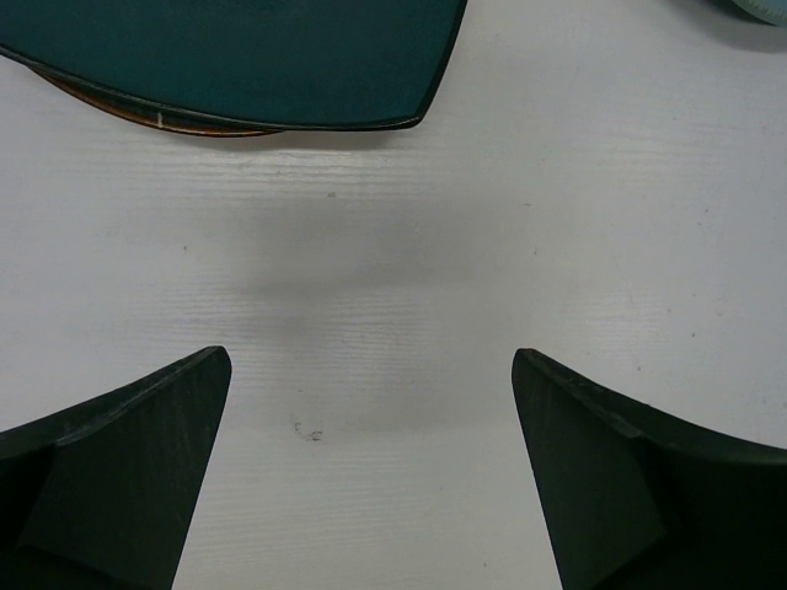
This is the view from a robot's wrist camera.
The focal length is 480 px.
<question>How far must the end effector move forward until its tips are level with the dark teal squarish plate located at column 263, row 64, in mm?</question>
<answer>100</answer>
<question>Relative to my fingertips, how far to the side is the dark teal squarish plate, in mm? Count right as positive.</question>
<answer>-41</answer>
